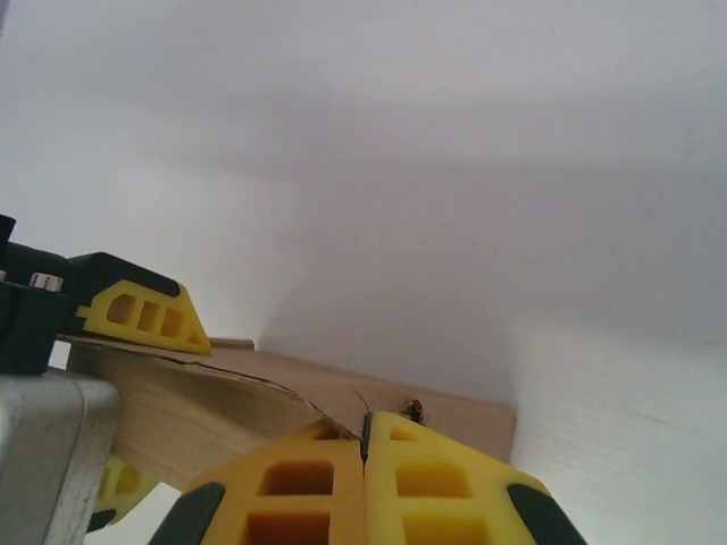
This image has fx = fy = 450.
How much extra depth does the spot at pixel column 148, row 108 have over the spot at pixel column 256, row 150? Round it.
7 centimeters.
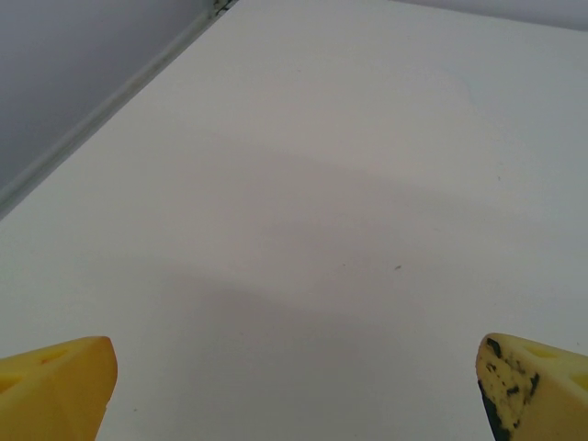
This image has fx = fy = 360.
How much extra depth does the spot at pixel column 203, row 73 have over the spot at pixel column 286, row 127? Round it.
4 centimeters.
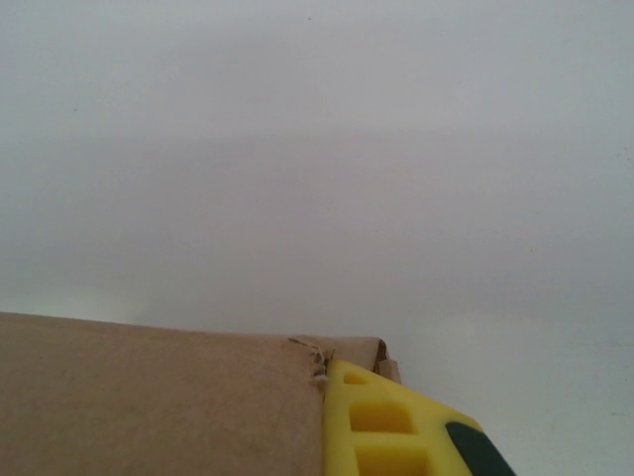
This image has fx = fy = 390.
How much extra depth does the spot at pixel column 5, row 234 have over the spot at pixel column 575, row 435? Round it.
9 centimeters.
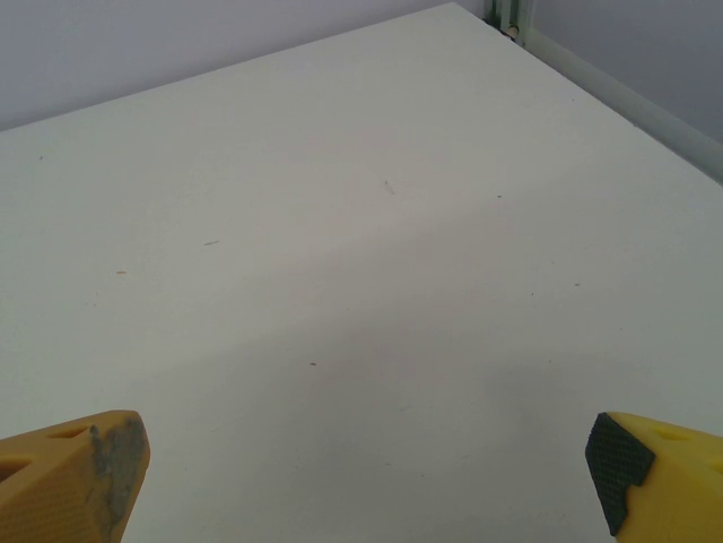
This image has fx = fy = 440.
How much extra depth does the spot at pixel column 49, row 398 have over the spot at pixel column 99, row 464? Round it.
11 centimeters.
